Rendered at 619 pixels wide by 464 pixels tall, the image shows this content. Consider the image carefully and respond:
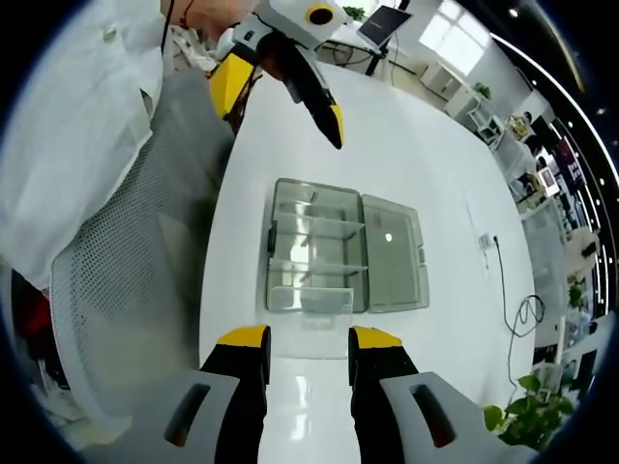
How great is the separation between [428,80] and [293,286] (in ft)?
16.70

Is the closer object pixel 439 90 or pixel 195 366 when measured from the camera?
pixel 195 366

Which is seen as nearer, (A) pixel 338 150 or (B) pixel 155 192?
(B) pixel 155 192

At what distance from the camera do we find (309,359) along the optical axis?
0.739 ft

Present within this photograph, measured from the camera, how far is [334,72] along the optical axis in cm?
52.4

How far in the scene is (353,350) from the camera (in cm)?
8.5

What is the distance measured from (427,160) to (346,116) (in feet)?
0.79

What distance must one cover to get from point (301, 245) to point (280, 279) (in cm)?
5.6

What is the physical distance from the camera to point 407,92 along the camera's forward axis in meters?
2.50

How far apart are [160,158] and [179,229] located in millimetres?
94

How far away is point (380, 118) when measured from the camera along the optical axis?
18.21 inches

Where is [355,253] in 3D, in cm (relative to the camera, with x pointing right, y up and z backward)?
(6.0, -2.3, -26.9)

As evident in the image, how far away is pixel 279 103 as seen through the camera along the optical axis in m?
0.39

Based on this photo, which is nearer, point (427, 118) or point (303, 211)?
point (303, 211)

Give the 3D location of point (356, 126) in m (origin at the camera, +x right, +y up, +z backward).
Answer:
(0.106, 0.254, -0.415)

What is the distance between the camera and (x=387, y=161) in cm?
39.3

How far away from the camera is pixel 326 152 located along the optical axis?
0.36 m

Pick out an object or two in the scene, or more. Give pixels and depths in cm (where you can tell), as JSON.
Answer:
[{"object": "white table", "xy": [426, 116], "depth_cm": 57.8}, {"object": "short clear divider", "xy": [310, 300]}, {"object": "grey mesh chair", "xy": [126, 290]}, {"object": "clear plastic box", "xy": [314, 242]}]
